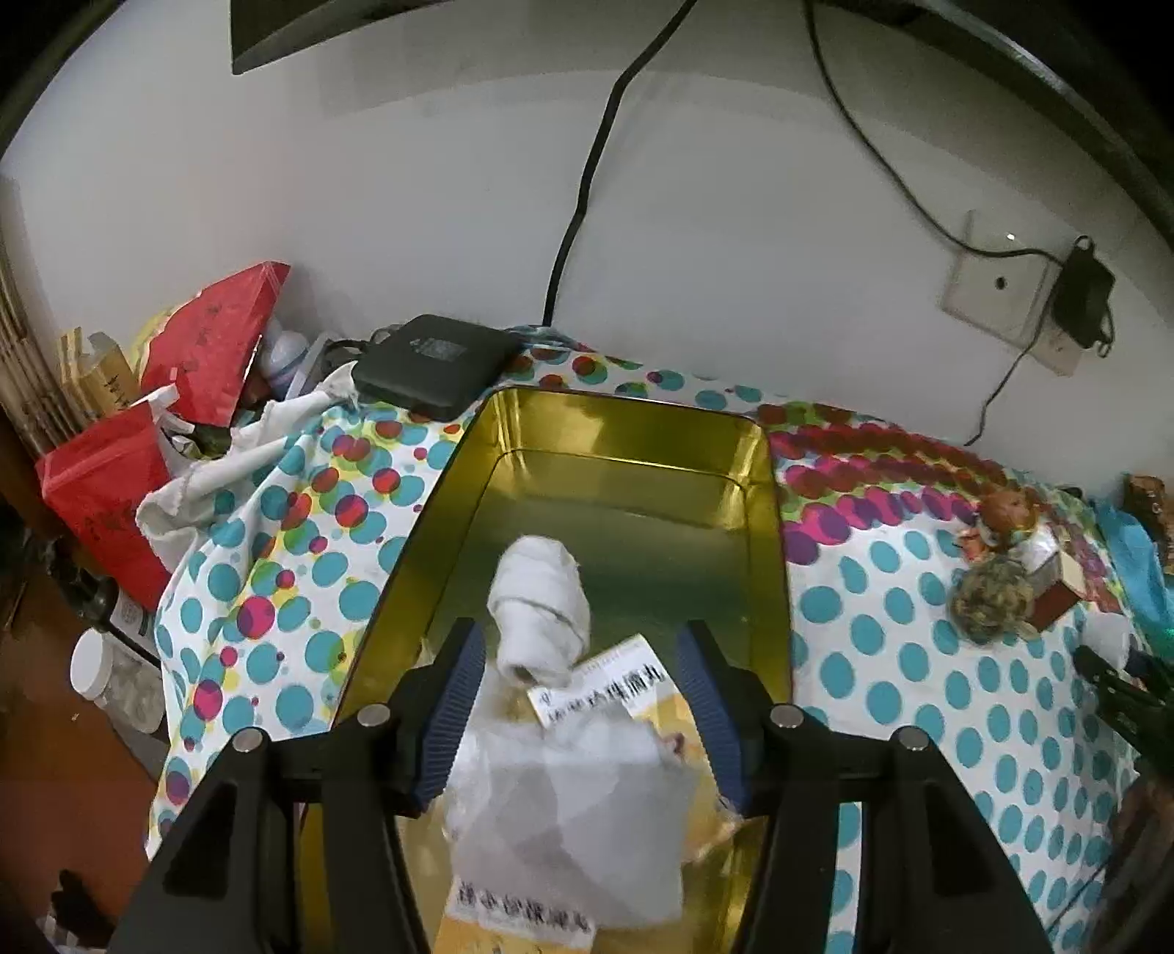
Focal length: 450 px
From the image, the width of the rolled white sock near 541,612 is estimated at 1.5 inches.
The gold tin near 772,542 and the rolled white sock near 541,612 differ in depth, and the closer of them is the rolled white sock.
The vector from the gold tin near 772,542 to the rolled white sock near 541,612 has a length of 4.2 inches.
